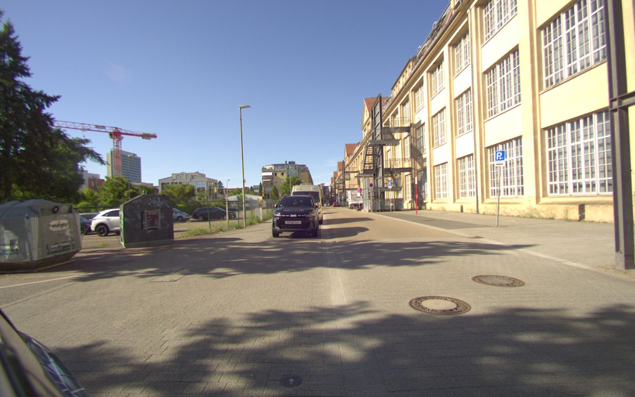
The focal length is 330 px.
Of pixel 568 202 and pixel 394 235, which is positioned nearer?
pixel 394 235

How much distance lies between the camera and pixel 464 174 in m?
28.7

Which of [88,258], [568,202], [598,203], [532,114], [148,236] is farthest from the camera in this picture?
[532,114]

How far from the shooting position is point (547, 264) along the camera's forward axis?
665cm

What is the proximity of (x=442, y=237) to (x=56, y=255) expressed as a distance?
11.1m

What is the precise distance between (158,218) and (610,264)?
498 inches

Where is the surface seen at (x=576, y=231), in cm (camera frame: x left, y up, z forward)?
(-896, -111, 1120)

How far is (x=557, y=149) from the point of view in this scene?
54.9ft

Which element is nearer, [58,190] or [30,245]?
[30,245]

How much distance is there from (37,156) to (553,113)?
45196 millimetres

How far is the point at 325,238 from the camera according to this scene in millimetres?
12982

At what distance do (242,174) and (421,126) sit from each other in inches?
1104

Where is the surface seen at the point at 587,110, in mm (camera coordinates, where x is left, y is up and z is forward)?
(-12122, 3693, 14531)

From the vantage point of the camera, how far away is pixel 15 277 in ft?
23.2

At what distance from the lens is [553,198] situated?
16.6 metres

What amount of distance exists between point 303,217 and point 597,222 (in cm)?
1192

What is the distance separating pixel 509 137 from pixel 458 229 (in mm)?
10240

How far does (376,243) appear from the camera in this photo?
33.7 feet

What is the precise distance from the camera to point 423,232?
13286 millimetres

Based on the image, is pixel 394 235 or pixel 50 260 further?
pixel 394 235

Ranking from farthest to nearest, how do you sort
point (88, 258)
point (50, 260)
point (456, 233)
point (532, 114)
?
1. point (532, 114)
2. point (456, 233)
3. point (88, 258)
4. point (50, 260)

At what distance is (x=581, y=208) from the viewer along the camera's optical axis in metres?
14.6

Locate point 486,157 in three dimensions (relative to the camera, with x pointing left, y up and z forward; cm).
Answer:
(-1243, 275, 2353)
